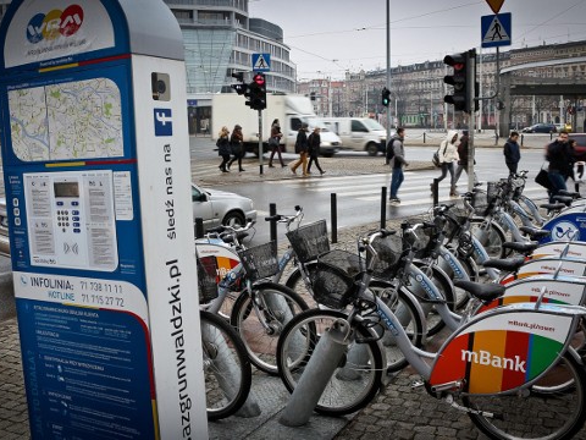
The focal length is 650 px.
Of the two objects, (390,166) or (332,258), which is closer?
(332,258)

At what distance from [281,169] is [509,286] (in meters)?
21.7

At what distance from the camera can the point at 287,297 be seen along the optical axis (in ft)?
16.8

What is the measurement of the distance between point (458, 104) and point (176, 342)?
8649 mm

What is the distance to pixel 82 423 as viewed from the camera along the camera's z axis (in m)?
3.47

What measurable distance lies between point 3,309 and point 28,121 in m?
4.90

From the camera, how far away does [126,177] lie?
310 centimetres

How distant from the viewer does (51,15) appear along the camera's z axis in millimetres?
3241

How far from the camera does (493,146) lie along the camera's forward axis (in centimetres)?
4169

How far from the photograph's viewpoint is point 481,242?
26.1 feet

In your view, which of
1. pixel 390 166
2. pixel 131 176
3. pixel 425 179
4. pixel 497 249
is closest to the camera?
pixel 131 176

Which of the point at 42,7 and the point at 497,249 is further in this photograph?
the point at 497,249

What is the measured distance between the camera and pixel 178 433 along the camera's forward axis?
10.9 feet

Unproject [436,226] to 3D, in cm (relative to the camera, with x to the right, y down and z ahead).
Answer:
(123, 6, 558)

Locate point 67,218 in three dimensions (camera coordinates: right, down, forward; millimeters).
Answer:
(-1161, -9, 3354)

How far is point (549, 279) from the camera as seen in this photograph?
13.7 feet

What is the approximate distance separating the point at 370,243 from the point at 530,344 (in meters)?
1.47

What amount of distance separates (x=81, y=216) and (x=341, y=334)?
170 cm

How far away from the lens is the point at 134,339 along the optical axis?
3230 millimetres

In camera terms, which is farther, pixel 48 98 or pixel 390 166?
pixel 390 166

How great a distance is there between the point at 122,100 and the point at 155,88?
0.18 m

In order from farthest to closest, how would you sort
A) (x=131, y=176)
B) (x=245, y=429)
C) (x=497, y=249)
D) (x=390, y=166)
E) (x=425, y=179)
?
(x=390, y=166) → (x=425, y=179) → (x=497, y=249) → (x=245, y=429) → (x=131, y=176)

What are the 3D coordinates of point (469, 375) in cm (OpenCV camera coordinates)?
(102, 90, 375)
